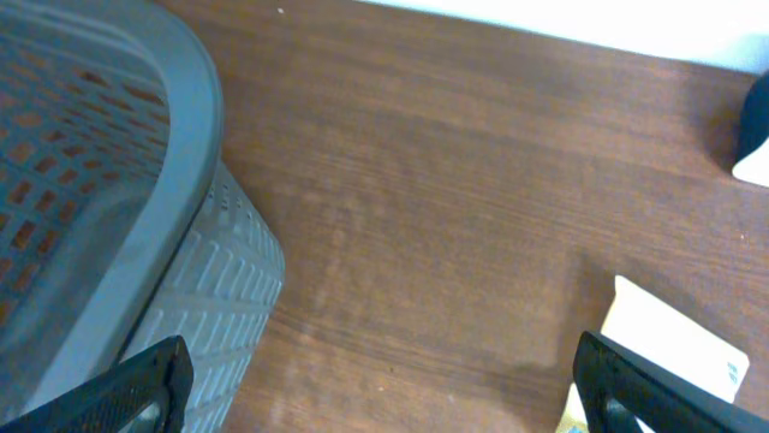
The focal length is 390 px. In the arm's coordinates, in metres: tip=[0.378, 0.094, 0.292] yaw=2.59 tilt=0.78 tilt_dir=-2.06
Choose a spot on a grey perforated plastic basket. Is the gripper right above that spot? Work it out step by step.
Grey perforated plastic basket: pixel (142, 256)
Where the gripper would land: (403, 349)
Error right in the image ≈ -0.084 m
Error up in the image ≈ 0.031 m
Image right, in the arm's axes = (cos(yaw), sin(yaw)) = (cos(2.59), sin(2.59)) = (-0.852, 0.524)
Image up, in the arm's axes = (-sin(yaw), cos(yaw)) = (-0.524, -0.852)
Move = error right × image right + error up × image up = -0.084 × (-0.852, 0.524) + 0.031 × (-0.524, -0.852) = (0.055, -0.070) m
Target = tip + move = (0.378, 0.094) + (0.055, -0.070) = (0.433, 0.024) m
Distance to move = √(0.055² + (-0.070)²) = 0.089 m
Lined up (within 0.02 m)? 0.089 ≥ 0.02, so no
